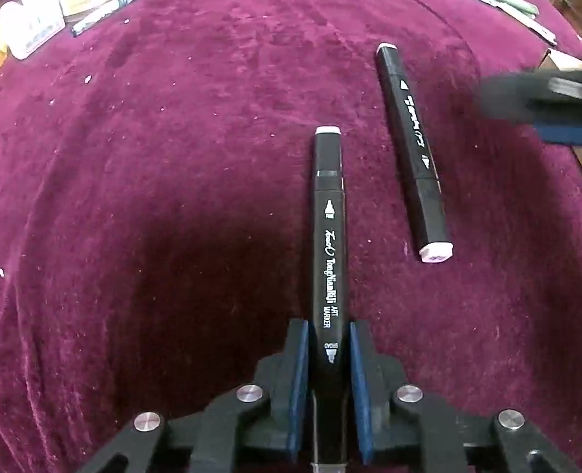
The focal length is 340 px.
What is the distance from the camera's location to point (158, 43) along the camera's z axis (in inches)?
7.38

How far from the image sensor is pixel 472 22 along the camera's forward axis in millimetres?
254

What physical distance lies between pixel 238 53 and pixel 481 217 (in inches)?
6.83

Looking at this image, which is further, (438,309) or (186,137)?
(186,137)

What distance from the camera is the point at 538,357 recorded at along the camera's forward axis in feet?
0.42

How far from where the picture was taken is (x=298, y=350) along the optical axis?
0.10m

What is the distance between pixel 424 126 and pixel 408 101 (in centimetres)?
2.2

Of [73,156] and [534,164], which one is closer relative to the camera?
[73,156]

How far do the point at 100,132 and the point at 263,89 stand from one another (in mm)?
94

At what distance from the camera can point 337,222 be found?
5.24 inches

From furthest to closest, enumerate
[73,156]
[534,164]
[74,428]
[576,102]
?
[534,164], [73,156], [74,428], [576,102]

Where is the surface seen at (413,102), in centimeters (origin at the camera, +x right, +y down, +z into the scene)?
(6.5, -7.4, 16.5)

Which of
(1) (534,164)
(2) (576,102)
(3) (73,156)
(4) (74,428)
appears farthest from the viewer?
(1) (534,164)

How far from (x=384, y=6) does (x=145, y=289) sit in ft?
0.93

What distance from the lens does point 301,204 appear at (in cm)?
15.0

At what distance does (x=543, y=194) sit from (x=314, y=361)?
180 mm

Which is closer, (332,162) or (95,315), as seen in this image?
(95,315)

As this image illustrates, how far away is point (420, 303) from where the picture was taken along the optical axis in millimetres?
136

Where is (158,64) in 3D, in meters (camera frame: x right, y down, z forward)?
(-0.085, -0.107, 0.179)

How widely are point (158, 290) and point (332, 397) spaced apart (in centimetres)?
7.9

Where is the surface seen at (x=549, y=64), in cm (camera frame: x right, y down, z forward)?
(21.4, -15.0, 19.4)

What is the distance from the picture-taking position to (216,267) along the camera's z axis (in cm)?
13.5

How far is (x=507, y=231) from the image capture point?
15.6 cm
